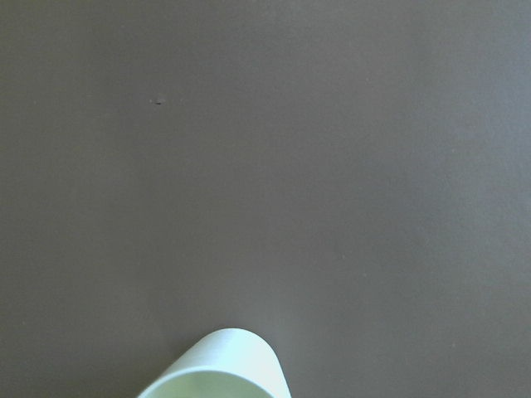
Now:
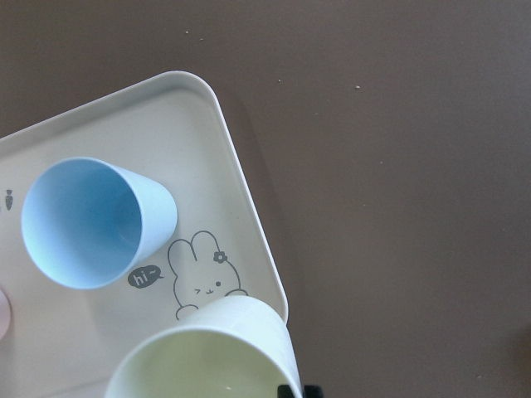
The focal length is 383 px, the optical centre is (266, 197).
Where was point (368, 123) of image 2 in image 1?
out of view
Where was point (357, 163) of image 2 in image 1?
out of view
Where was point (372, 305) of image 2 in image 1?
out of view
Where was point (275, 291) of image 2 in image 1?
out of view
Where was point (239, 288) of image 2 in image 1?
out of view
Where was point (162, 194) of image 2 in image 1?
out of view
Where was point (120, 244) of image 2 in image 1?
out of view
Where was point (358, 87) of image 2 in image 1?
out of view
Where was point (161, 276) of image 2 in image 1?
out of view
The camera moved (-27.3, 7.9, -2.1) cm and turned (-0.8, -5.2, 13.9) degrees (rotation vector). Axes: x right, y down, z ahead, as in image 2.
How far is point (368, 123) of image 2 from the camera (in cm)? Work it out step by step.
Match in image 1: out of view, so can't triangulate
Estimated depth ≈ 28.1 cm
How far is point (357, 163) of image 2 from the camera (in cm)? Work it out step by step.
Match in image 1: out of view, so can't triangulate
Estimated depth ≈ 28.2 cm
